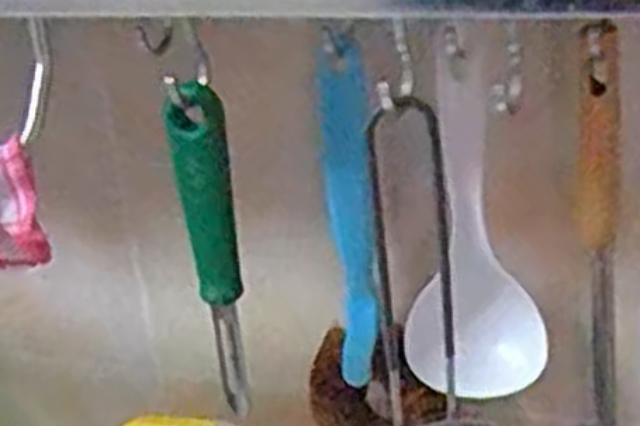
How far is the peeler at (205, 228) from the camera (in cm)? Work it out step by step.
Edges: (188, 81), (240, 418)
True size across the line of sight ≈ 15.8 cm
Size in the image = √((240 - 188)² + (418 - 81)²) = 341 px
Focal length ≈ 1120 px
Distance = focal length × true size / size in the image = 1120 × 15.8 / 341 = 51.9 cm
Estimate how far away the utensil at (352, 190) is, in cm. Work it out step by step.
Edges: (339, 31), (355, 387)
True size across the line of sight ≈ 18.0 cm
Size in the image = √((355 - 339)² + (387 - 31)²) = 356 px
Distance = focal length × true size / size in the image = 1120 × 18.0 / 356 = 56.6 cm
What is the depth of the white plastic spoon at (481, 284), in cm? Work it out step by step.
Edges: (472, 26), (470, 401)
True size across the line of sight ≈ 18.2 cm
Size in the image = √((472 - 470)² + (401 - 26)²) = 375 px
Distance = focal length × true size / size in the image = 1120 × 18.2 / 375 = 54.4 cm
